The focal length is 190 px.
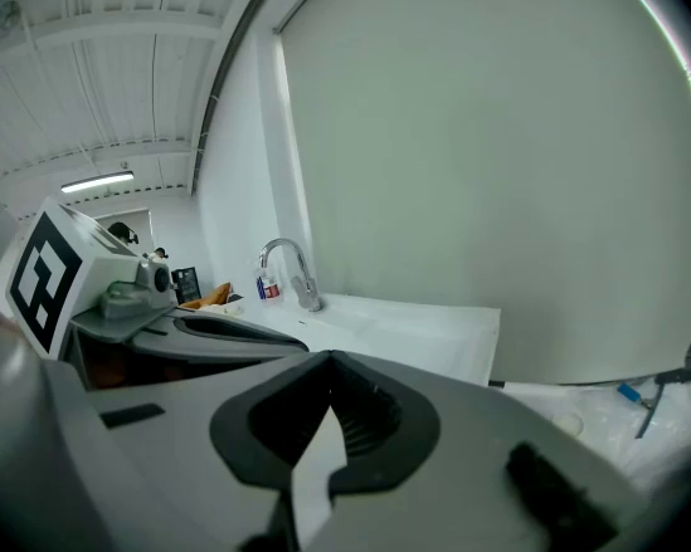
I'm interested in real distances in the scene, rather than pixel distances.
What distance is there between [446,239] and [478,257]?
10.3 centimetres

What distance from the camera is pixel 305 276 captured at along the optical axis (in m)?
0.591

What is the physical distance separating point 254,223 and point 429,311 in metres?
0.977

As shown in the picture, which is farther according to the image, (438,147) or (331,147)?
(331,147)

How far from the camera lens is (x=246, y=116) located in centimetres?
80.8

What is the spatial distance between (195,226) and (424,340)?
4.584m

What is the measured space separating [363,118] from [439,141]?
0.303 meters

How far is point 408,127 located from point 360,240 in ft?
1.388

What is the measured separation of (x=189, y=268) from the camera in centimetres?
280.0

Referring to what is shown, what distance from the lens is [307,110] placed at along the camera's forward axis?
0.703 meters

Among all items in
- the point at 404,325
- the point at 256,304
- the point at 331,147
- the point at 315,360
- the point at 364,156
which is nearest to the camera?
the point at 315,360

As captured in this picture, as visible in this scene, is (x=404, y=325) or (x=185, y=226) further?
(x=185, y=226)

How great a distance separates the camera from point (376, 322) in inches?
18.80

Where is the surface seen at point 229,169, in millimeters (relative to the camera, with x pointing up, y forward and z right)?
(801, 1148, -871)

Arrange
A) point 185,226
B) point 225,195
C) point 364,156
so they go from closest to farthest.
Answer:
point 364,156 < point 225,195 < point 185,226

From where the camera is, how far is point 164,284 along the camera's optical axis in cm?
10.3

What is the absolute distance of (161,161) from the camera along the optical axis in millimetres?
1933

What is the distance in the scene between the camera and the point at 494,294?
0.466 metres

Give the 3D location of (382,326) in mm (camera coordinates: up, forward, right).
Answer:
(-124, 463, 90)

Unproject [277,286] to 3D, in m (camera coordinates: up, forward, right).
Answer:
(-0.048, 0.816, -0.302)

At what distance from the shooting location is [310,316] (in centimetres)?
59.6

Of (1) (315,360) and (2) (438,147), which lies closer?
(1) (315,360)

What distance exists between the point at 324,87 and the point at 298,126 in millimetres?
235
